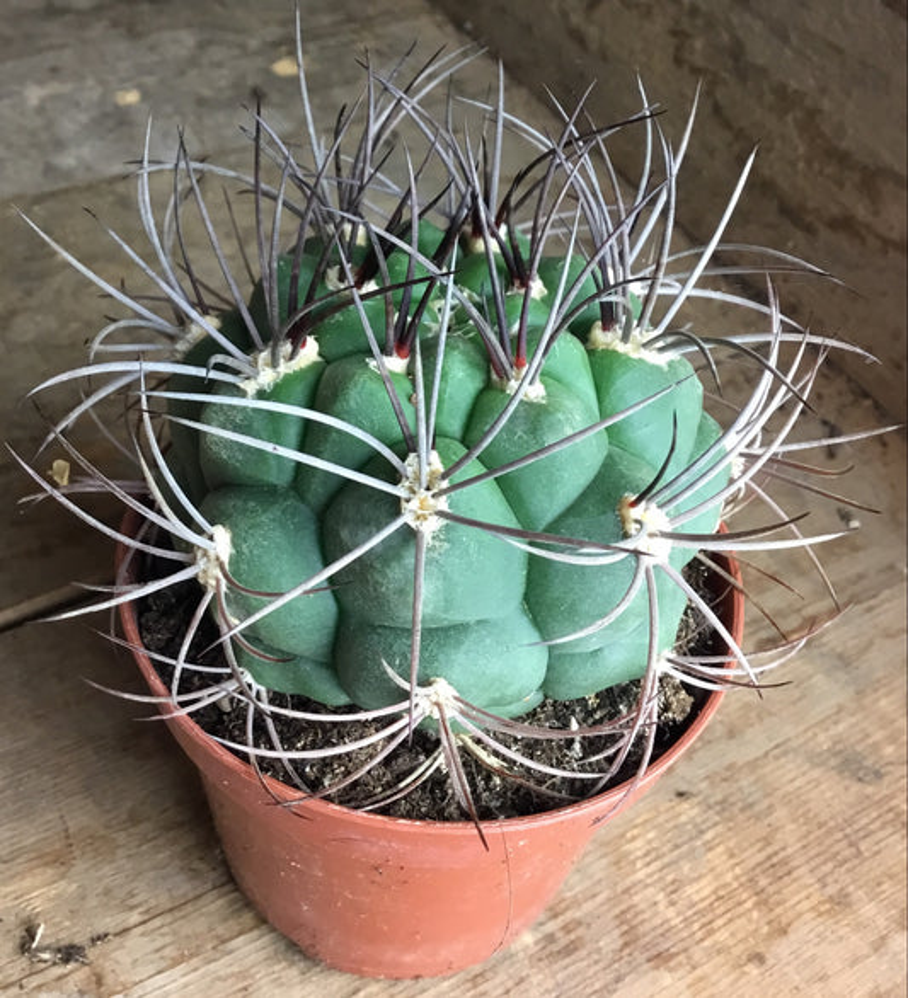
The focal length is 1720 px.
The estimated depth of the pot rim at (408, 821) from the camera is 29.0 centimeters.
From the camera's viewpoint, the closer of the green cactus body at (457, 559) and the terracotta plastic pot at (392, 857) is the green cactus body.
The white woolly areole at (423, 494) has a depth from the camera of 25.8 centimeters.
